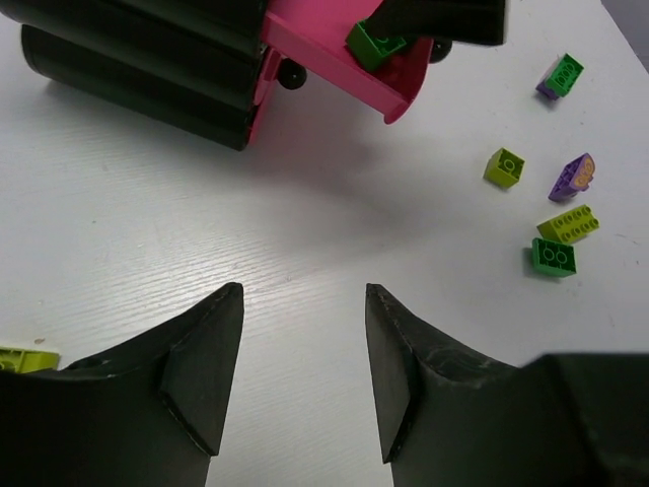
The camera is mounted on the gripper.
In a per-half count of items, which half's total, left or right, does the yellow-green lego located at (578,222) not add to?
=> left
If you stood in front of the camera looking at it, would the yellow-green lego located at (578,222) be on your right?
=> no
